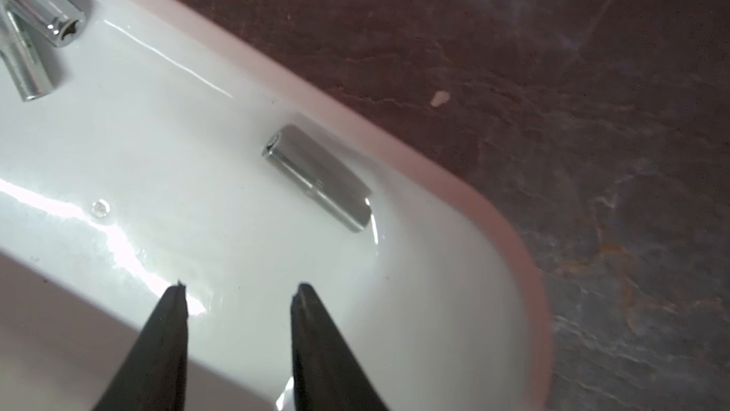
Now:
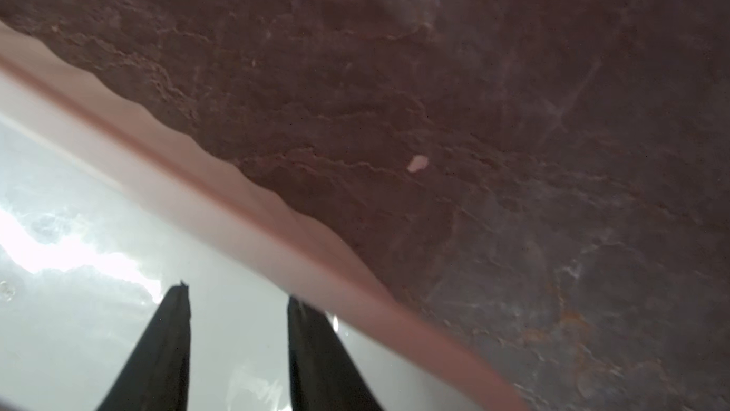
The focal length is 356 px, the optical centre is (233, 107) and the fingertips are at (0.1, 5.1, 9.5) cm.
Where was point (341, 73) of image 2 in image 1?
[364, 21]
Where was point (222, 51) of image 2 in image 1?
[263, 9]
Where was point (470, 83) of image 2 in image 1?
[484, 23]
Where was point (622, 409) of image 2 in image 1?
[682, 350]
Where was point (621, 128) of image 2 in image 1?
[644, 59]
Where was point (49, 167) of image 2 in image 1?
[132, 108]
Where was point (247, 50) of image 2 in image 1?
[283, 7]
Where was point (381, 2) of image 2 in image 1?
out of view
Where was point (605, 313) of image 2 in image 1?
[649, 245]
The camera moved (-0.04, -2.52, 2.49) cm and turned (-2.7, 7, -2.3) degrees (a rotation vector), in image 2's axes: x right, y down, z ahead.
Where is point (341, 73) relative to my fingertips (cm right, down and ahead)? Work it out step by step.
In image 1: (364, 21)
Lens distortion: small
Corrected for the turn = (364, 21) rotated by (2.7, -7, 2.3) degrees = (321, 11)
Disparity in y = 11 - 73 = -62 px
Pixels from centre = 11 - 107 = -96 px
Depth = (focal length × move down - pixels from centre × move ahead) / disparity = (356 × (-2.52) - (-96) × 2.49) / (-62) = (-897.12 - (-239.04)) / (-62) = -658.08 / (-62) = 10.6 cm
Right of the camera = (x - centre x) × depth / focal length = (341 - 233) × 10.6 / 356 = 3.2 cm
Down from the camera = (y - centre y) × depth / focal length = (73 - 107) × 10.6 / 356 = -1.0 cm
From the fingertips = (right, down, depth) - fingertips = (3.2, -1.0, 10.6) - (0.1, 5.1, 9.5) = (3.1, -6.1, 1.1) cm
Between the fingers? no
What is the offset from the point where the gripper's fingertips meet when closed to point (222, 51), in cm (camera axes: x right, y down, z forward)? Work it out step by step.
In image 1: (263, 9)
Lens distortion: small, but non-square pixels can throw off triangulation
Estimated depth ≈ 11.0 cm
Right of the camera = (x - centre x) × depth / focal length = (222 - 233) × 11.0 / 356 = -0.3 cm
Down from the camera = (y - centre y) × depth / focal length = (51 - 107) × 11.0 / 356 = -1.7 cm
From the fingertips = (right, down, depth) - fingertips = (-0.3, -1.7, 11.0) - (0.1, 5.1, 9.5) = (-0.4, -6.8, 1.5) cm
Between the fingers? no
